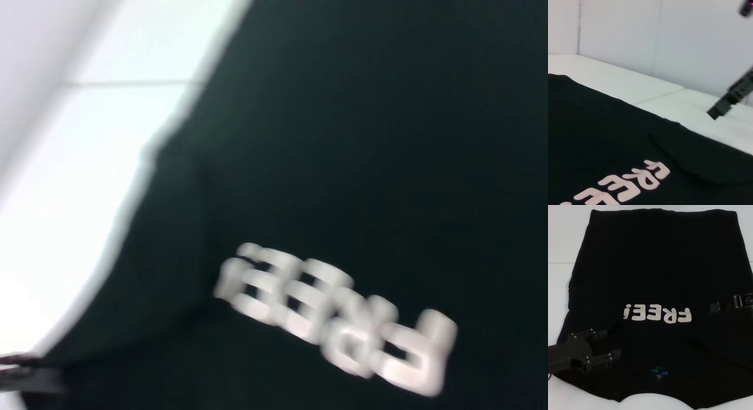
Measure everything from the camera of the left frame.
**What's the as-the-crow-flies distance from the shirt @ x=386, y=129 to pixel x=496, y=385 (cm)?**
Approximately 19.7 cm.

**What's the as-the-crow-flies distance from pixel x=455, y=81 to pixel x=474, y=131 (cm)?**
Approximately 4.9 cm.

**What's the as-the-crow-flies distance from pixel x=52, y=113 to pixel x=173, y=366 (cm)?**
Approximately 47.8 cm.

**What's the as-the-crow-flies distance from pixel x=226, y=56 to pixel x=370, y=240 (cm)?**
Approximately 30.1 cm.

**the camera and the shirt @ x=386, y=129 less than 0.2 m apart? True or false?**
False

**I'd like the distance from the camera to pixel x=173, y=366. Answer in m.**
Somewhere near 0.383 m.

